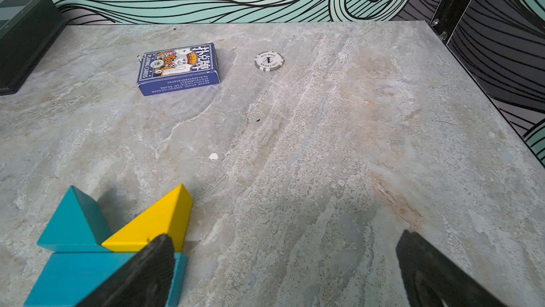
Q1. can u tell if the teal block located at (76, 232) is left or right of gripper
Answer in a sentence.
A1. In this image, the teal block located at (76, 232) sits on the gripper's left.

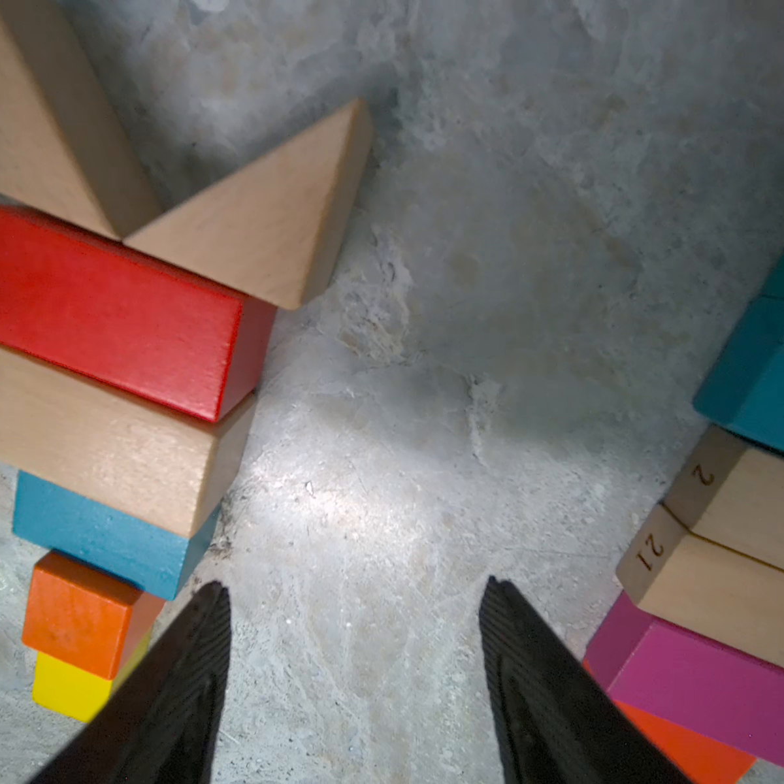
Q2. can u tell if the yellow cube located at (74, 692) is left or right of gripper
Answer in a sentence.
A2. In this image, the yellow cube located at (74, 692) sits on the gripper's left.

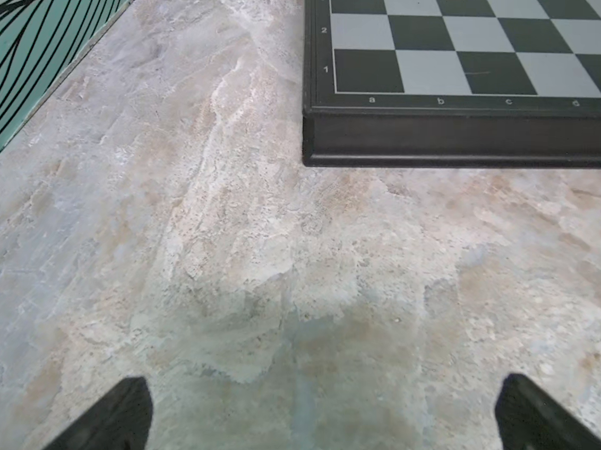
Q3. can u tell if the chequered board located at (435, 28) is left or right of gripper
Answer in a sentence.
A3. In this image, the chequered board sits on the gripper's right.

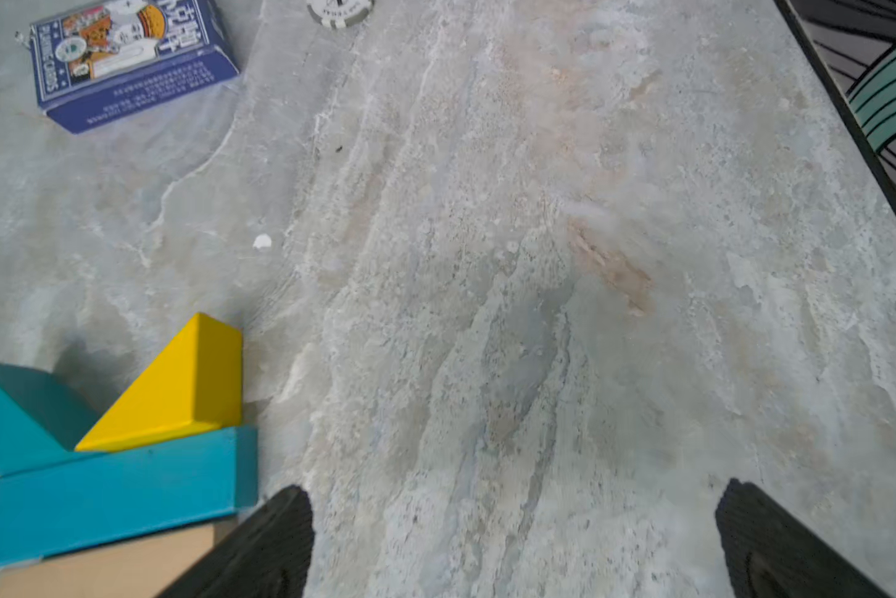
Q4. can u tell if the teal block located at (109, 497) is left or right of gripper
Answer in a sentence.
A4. In this image, the teal block located at (109, 497) sits on the gripper's left.

